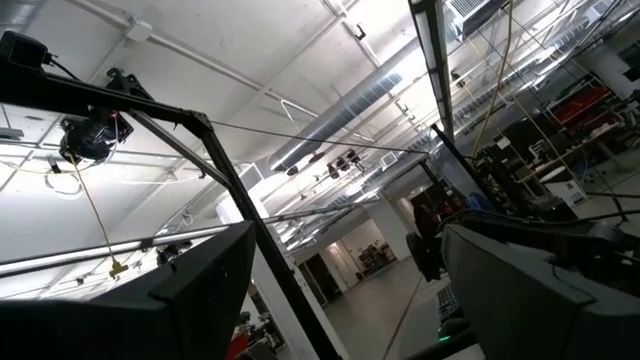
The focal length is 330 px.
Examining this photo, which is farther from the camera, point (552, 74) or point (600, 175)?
point (552, 74)

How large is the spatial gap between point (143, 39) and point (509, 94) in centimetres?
546.4

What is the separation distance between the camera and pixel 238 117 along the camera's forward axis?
3260 millimetres

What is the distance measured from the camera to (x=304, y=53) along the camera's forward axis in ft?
10.054

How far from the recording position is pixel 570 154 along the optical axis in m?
5.053

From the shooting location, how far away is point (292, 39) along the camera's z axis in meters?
2.841

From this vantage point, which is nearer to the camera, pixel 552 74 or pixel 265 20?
pixel 265 20

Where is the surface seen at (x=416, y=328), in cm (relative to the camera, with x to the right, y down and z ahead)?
(40.7, 62.2, 136.7)

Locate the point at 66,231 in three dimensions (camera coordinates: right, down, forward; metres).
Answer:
(-2.420, 0.477, 3.068)

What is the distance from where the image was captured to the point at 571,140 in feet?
16.726

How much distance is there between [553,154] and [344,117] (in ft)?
12.432

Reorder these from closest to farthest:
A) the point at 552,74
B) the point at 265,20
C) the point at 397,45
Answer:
the point at 265,20 → the point at 397,45 → the point at 552,74

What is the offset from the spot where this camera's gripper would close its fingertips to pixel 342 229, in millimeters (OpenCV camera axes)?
(360, 781, 5311)

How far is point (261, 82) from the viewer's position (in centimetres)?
305.5

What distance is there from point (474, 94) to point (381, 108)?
6.472 feet

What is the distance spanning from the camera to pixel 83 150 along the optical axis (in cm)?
216.9

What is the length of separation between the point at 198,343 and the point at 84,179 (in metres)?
3.320

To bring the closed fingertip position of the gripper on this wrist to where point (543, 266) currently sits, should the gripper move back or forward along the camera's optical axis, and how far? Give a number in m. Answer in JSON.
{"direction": "back", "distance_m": 0.036}

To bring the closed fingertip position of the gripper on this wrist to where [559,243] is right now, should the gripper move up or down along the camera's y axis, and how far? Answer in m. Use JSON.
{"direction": "down", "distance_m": 0.078}

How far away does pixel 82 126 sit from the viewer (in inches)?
82.95

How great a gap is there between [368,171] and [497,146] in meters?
2.217

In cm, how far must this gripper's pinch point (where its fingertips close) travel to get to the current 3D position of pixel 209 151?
87.0

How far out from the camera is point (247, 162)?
12.788ft

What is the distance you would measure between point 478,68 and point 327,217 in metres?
3.299

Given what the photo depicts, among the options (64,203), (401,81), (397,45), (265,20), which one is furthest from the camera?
(397,45)

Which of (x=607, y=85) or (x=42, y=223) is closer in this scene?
(x=42, y=223)

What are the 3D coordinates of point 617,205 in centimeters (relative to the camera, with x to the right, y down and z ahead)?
(324.8, 26.2, 351.7)
